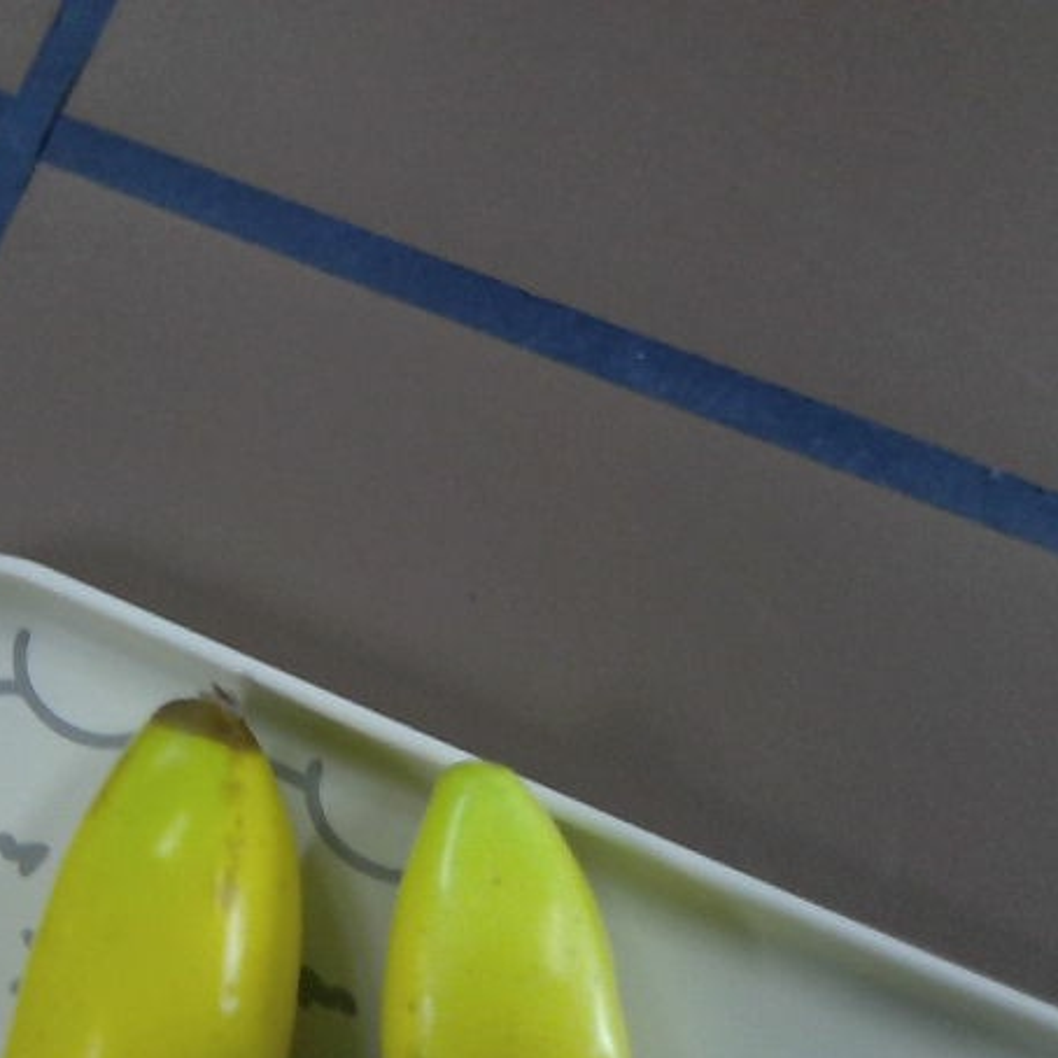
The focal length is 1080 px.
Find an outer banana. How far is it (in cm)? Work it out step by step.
Location: (159, 984)
Opposite edges: (50, 902), (300, 933)
Size in pixels = √((300 - 50)² + (933 - 902)²) = 252 px
Physical size ≈ 3.5 cm
Depth = focal length × physical size / size in pixels = 1080 × 3.5 / 252 = 15.0 cm
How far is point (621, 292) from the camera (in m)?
0.19
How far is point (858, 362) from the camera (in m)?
0.18
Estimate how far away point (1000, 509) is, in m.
0.18
